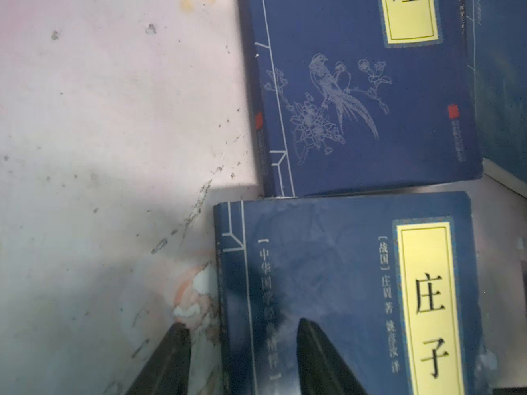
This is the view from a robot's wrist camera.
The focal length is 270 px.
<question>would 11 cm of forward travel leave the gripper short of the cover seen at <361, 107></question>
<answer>No.</answer>
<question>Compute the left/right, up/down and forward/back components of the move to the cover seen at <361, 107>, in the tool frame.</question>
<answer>0.063 m to the right, 0.053 m up, 0.078 m forward.</answer>
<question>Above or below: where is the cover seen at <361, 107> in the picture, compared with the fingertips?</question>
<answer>Above.</answer>
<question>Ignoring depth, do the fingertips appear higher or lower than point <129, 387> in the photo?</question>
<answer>Higher.</answer>
